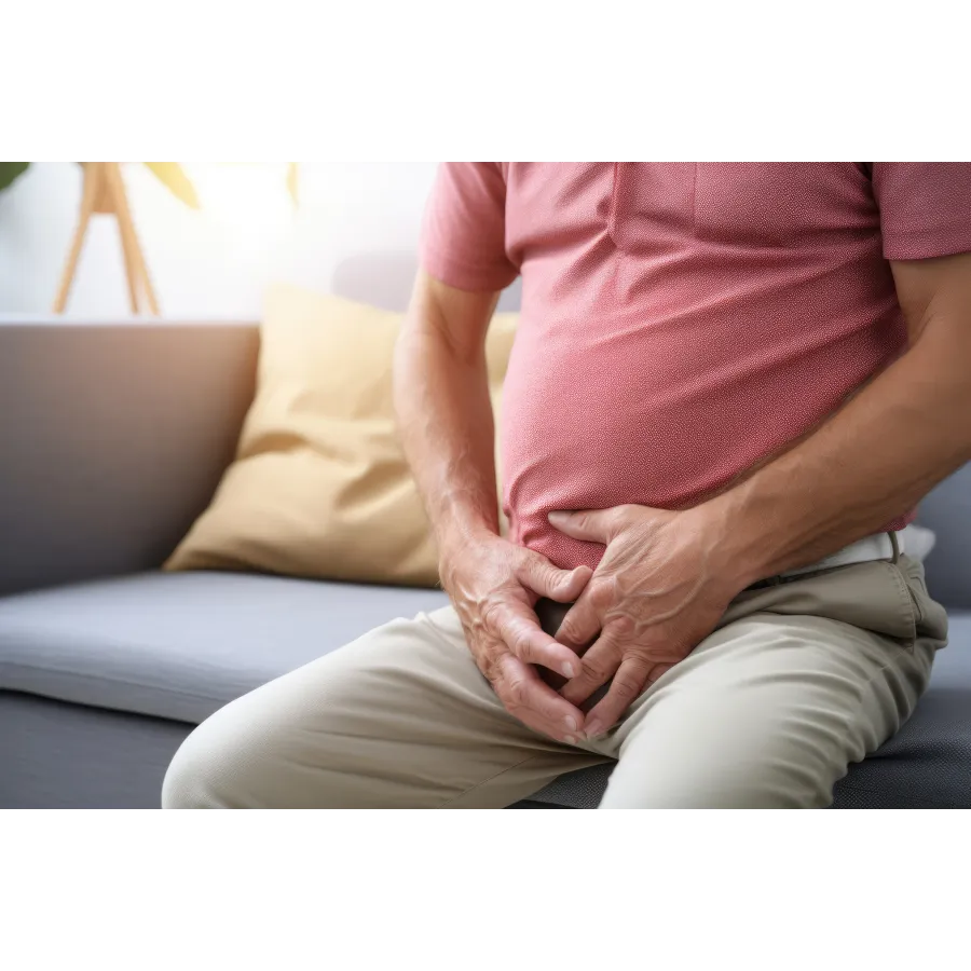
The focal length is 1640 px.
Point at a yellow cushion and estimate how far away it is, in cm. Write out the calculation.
Position in the image: (324, 455)
Endpoints: (288, 572), (369, 306)
Apparent span = sqrt((369 - 288)**2 + (572 - 306)**2) = 278 px
Real span ~ 34.8 cm
Distance = focal length * real span / apparent span = 1640 * 34.8 / 278 = 205.3 cm
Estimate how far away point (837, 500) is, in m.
1.281
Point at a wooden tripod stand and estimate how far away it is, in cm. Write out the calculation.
Position in the image: (118, 207)
Endpoints: (96, 162), (133, 313)
Apparent span = sqrt((133 - 96)**2 + (313 - 162)**2) = 155 px
Real span ~ 28.6 cm
Distance = focal length * real span / apparent span = 1640 * 28.6 / 155 = 302.6 cm
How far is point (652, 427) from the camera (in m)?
1.333
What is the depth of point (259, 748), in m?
1.327
